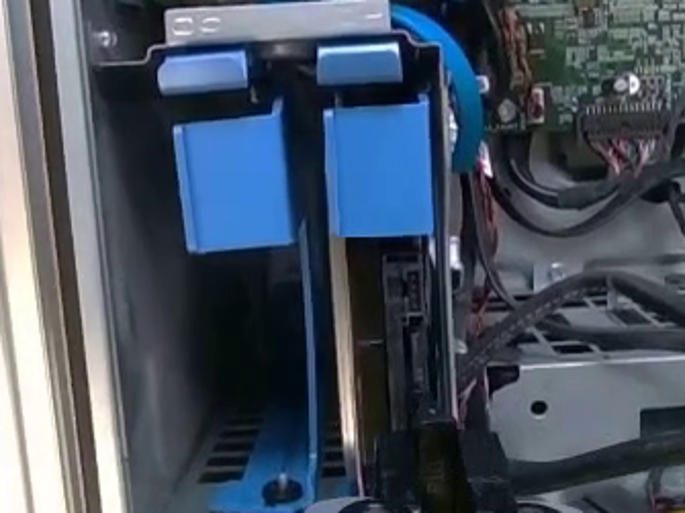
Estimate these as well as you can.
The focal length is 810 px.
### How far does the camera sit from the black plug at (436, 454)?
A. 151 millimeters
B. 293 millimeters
A

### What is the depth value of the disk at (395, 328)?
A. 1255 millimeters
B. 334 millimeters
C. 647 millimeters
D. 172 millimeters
D

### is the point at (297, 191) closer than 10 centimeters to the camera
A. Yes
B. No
B

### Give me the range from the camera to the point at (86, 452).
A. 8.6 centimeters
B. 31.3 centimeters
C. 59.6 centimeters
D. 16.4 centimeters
D

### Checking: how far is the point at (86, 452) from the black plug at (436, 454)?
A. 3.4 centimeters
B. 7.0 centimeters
B

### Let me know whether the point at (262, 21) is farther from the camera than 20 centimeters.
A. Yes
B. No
B

